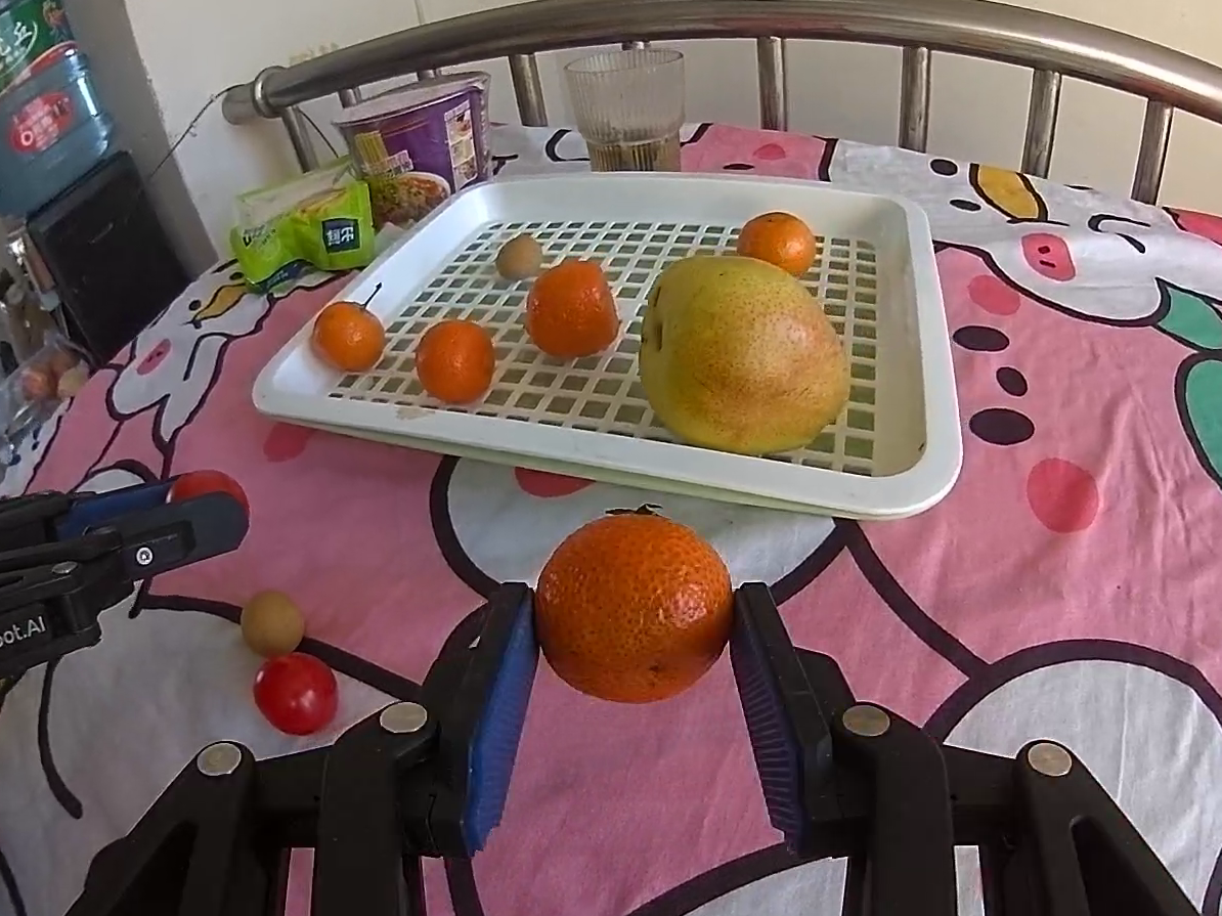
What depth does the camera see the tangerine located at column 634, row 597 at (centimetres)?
Approx. 10.6 cm
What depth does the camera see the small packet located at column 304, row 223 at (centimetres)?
Approx. 39.7 cm
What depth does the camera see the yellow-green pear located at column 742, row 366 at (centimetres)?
Approx. 19.1 cm
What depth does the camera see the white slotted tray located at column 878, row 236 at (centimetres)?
Approx. 34.5 cm
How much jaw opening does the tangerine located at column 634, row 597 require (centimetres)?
Approx. 3.6 cm
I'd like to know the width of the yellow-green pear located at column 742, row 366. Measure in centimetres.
Approx. 7.2 cm
